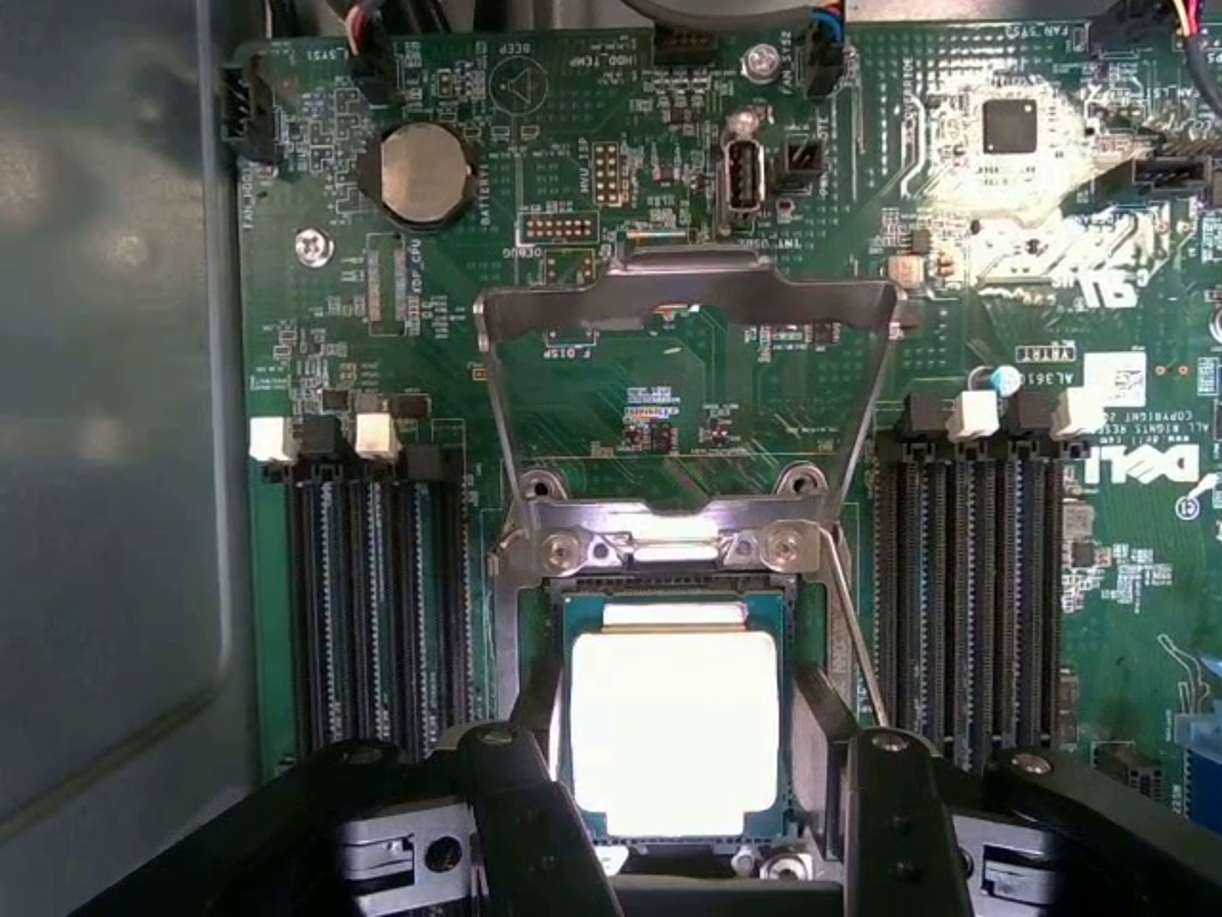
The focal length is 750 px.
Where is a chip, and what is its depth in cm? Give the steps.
Location: (1012, 123)
Endpoints: (984, 127), (1037, 127)
Span in the image = 1037 − 984 = 53 px
True span ≈ 1.1 cm
Distance = focal length × true span ÷ span in the image = 750 × 1.1 ÷ 53 = 15.6 cm
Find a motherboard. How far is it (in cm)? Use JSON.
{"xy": [1012, 176], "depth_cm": 15.5}
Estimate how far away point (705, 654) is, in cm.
14.1
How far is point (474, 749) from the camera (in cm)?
10.2
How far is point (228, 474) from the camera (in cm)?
15.5
